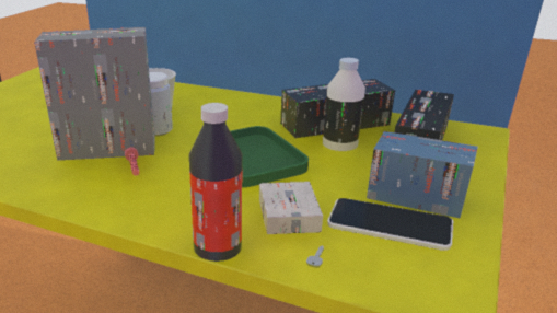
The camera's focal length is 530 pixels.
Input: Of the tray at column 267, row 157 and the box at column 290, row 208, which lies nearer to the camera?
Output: the box
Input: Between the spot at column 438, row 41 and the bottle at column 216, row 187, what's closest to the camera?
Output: the bottle at column 216, row 187
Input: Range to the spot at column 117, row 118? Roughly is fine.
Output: 0.88 m
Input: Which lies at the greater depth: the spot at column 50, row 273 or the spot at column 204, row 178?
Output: the spot at column 50, row 273
